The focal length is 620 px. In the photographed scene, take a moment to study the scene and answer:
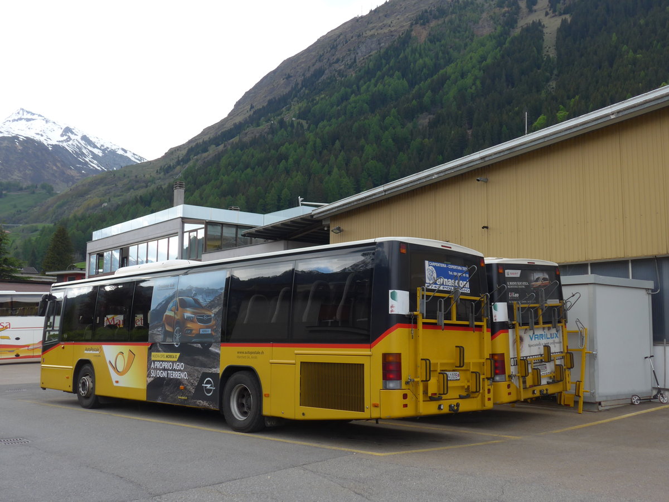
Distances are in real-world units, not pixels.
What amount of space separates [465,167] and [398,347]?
10989 mm

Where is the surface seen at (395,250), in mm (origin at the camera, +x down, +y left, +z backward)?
(-12, -868, -8828)

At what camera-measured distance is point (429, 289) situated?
920cm

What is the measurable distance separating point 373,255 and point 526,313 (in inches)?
169

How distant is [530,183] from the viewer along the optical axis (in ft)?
55.8

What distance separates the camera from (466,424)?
11.6 meters

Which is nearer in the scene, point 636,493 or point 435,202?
point 636,493

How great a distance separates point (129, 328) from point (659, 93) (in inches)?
497

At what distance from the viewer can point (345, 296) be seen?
9109 millimetres

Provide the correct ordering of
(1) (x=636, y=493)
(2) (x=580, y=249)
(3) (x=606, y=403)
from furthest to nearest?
(2) (x=580, y=249), (3) (x=606, y=403), (1) (x=636, y=493)

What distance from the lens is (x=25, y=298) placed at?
31516mm

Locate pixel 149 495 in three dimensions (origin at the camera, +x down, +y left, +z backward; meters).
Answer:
(2.40, 1.82, -6.09)

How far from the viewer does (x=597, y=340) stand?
12.6m

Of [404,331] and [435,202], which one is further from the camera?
[435,202]

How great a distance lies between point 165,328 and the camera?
40.6 ft

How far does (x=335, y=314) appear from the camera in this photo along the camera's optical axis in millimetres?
9203

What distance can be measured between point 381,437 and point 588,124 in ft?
31.6

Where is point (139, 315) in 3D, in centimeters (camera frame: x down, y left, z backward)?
(137, 416, -1320)

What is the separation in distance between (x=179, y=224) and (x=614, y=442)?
34.4 m

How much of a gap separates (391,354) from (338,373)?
939 mm

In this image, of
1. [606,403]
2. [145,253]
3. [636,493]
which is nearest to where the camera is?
[636,493]

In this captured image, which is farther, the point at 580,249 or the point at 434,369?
the point at 580,249

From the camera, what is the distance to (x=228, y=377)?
1089 centimetres
